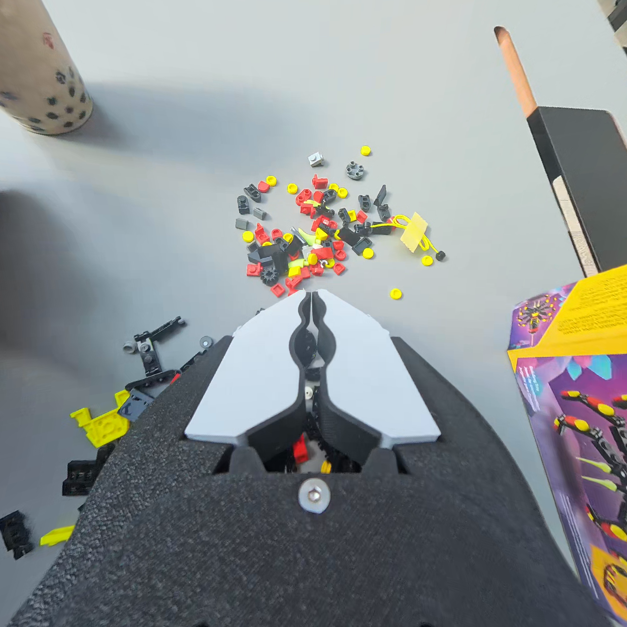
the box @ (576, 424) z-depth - 158 mm.
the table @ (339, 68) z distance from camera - 255 mm.
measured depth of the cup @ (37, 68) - 162 mm.
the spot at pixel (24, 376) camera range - 157 mm.
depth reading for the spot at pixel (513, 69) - 289 mm.
